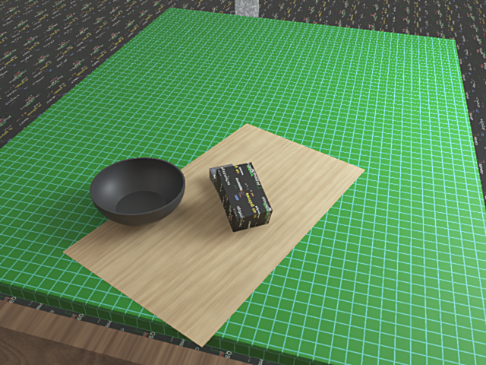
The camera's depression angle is 38°.
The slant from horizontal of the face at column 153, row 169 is 65°.
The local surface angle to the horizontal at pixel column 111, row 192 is 44°.
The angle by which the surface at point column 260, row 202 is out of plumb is 72°.
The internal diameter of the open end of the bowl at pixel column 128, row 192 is 161 mm.
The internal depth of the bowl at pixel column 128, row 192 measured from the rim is 53 mm.
